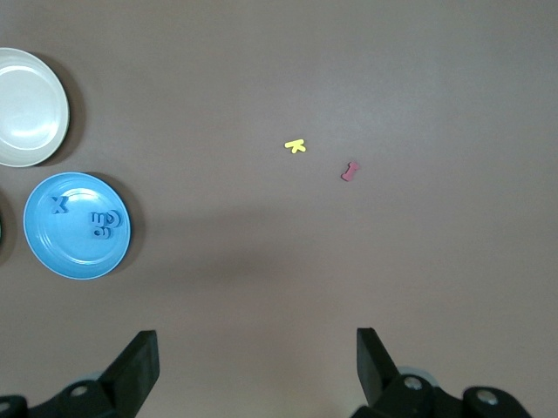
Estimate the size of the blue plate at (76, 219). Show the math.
Actual size ≈ 19.8 cm
Edge pixels: (77, 172), (77, 279)
Size in the image = 279 - 172 = 107 px
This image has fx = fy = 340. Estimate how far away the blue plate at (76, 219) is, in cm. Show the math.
Distance = focal length * actual size / size in the image = 340 * 19.8 / 107 = 62.9 cm
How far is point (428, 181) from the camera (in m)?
0.59
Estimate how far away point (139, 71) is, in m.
0.58
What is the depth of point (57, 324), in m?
0.67
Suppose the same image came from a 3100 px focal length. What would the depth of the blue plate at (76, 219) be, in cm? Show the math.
Distance = focal length * actual size / size in the image = 3100 * 19.8 / 107 = 573.6 cm
